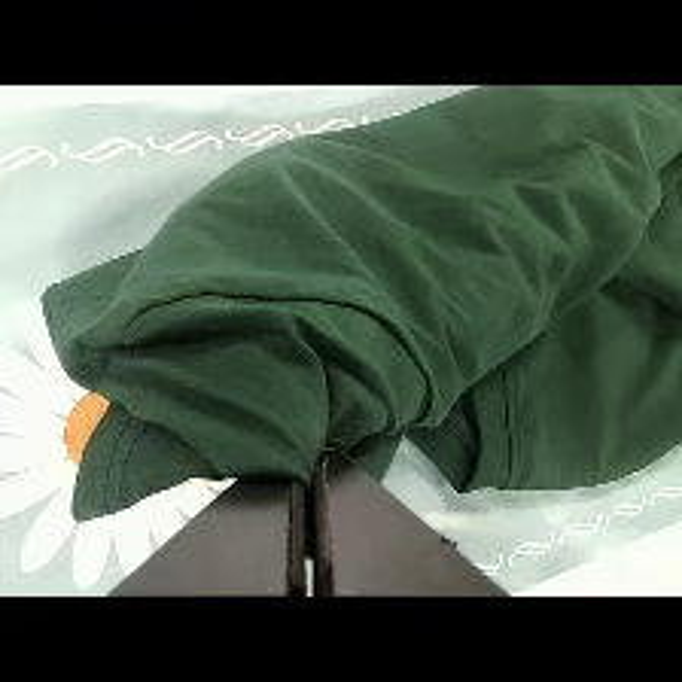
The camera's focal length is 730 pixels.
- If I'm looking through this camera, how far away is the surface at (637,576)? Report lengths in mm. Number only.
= 416
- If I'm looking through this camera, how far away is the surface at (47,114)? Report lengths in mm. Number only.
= 284
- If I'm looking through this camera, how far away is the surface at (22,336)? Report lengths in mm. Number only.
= 279
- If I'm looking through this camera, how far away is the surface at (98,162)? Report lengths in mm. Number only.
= 292
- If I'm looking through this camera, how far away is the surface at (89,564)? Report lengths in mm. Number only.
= 289
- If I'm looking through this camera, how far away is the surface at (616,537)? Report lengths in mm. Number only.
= 410
